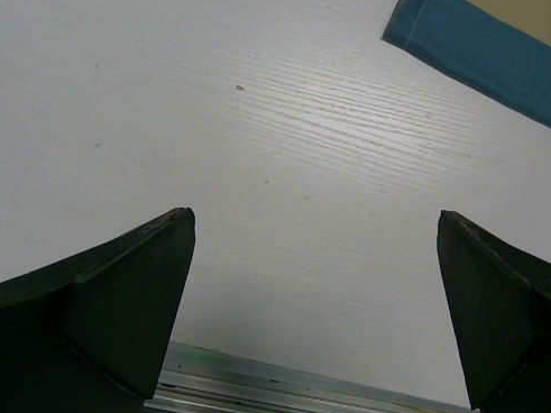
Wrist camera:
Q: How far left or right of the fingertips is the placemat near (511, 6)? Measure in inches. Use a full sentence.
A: With respect to the gripper tips, the lateral displacement of the placemat near (511, 6) is 6.4in to the right.
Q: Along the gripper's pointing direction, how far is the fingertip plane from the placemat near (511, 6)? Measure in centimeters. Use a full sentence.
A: The placemat near (511, 6) lies ahead of the gripper tips, along the gripper axis, by 27.1cm.
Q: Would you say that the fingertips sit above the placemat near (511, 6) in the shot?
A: No.
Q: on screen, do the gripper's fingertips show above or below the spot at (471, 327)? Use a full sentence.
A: In the image, the gripper's fingertips are above the spot at (471, 327).
